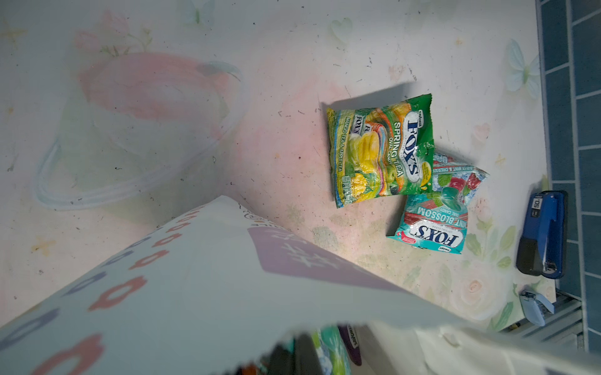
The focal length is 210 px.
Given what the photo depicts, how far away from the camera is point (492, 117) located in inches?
14.93

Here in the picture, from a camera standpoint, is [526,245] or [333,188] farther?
[526,245]

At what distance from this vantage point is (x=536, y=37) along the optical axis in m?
0.386

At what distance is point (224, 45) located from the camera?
273 millimetres

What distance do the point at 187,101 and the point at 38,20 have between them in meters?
0.162

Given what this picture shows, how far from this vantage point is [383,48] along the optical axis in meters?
0.322

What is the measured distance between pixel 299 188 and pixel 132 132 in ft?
0.721

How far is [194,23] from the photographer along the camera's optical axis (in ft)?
0.866

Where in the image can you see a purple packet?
(353,344)

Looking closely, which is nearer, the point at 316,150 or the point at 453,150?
the point at 316,150

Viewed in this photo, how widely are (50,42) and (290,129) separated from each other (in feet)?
0.919

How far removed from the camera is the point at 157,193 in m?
0.269

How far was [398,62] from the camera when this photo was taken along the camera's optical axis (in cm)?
32.9

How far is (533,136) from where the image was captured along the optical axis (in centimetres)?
40.4

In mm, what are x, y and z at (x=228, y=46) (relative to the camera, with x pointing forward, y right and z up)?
(274, -84, 192)

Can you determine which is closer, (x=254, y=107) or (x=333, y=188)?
(x=254, y=107)

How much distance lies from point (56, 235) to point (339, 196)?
0.352 metres

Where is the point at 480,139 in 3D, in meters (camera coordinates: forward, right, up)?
(0.376, 0.336, 0.109)
